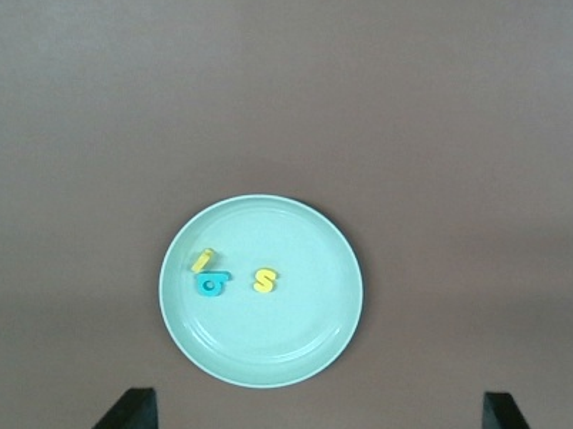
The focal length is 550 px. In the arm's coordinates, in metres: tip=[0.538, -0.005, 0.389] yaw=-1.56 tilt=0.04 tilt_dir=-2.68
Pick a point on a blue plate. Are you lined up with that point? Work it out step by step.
Blue plate: at (264, 339)
Spot straight below the gripper: (339, 204)
Error right in the picture ≈ -0.082 m
Error up in the picture ≈ -0.140 m
Picture right, in the arm's axes = (cos(yaw), sin(yaw)) = (cos(-1.56), sin(-1.56)) = (0.011, -1.000)
Picture up, in the arm's axes = (-sin(yaw), cos(yaw)) = (1.000, 0.011)
Move = error right × picture right + error up × picture up = -0.082 × (0.011, -1.000) + (-0.140) × (1.000, 0.011) = (-0.141, 0.080) m
Goal = tip + move = (0.538, -0.005) + (-0.141, 0.080) = (0.397, 0.075) m
Distance to move = √((-0.141)² + 0.080²) = 0.162 m
Lined up (within 0.02 m)? 0.162 ≥ 0.02, so no
